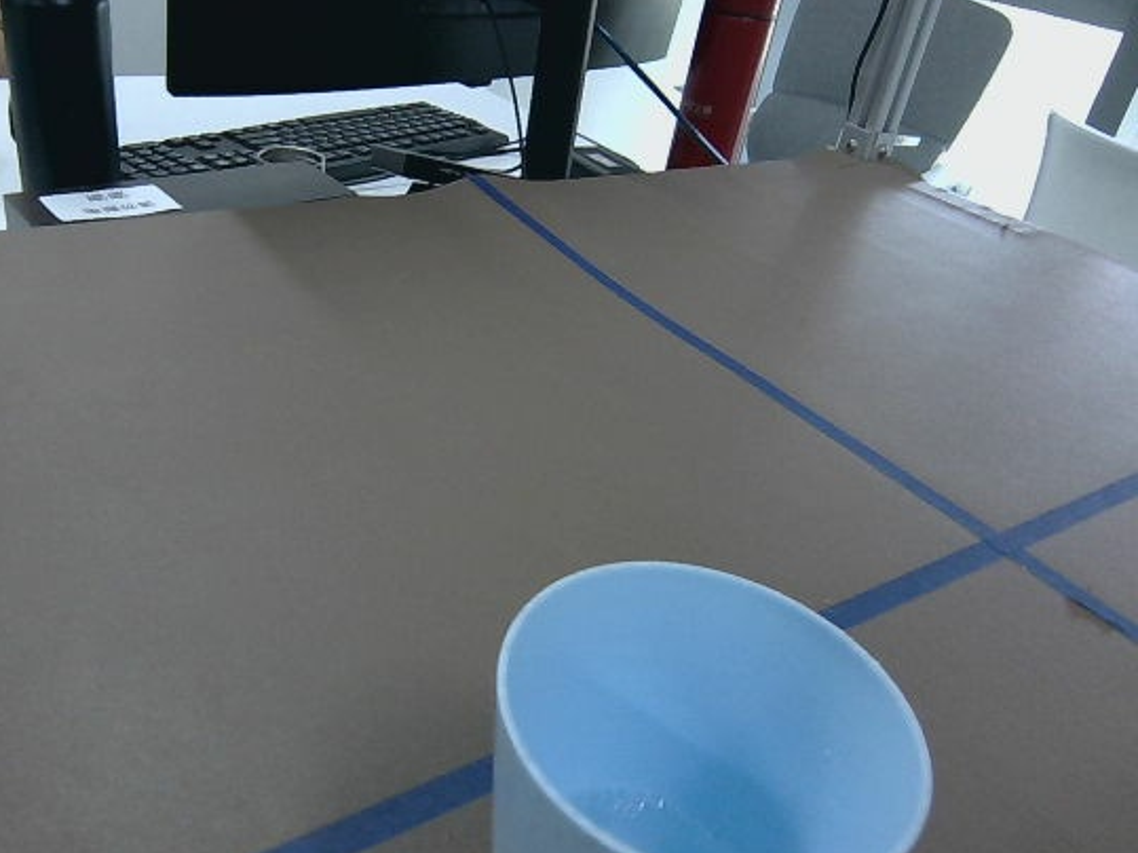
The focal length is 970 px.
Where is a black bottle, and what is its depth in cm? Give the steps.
Position in the image: (55, 11)
Endpoints: (7, 56), (108, 47)
Size in the image = sqrt((108 - 7)**2 + (56 - 47)**2) = 101 px
Physical size ~ 6.5 cm
Depth = focal length * physical size / size in the image = 970 * 6.5 / 101 = 62.4 cm
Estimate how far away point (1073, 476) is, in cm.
42.6
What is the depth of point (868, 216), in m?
0.70
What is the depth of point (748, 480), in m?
0.39
